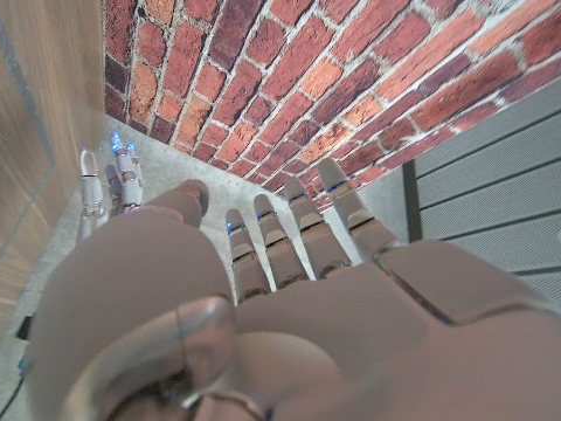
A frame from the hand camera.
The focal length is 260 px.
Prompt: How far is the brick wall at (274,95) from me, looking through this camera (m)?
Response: 0.635 metres

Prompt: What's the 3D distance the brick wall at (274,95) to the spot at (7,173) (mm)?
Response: 527 millimetres

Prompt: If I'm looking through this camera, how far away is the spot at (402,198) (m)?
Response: 1.674 metres

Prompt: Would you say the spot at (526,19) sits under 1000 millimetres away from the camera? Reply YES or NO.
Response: YES

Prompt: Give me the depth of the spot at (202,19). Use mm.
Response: 500 millimetres

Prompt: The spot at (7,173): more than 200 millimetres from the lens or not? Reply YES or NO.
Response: YES

